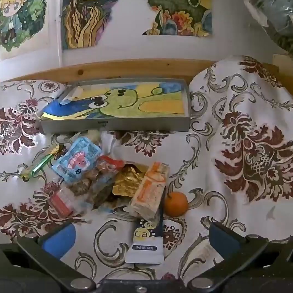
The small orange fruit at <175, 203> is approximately 1.4 inches in width.
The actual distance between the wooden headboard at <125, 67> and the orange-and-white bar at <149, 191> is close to 18.7 inches.
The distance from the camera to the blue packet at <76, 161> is 14.8 inches.
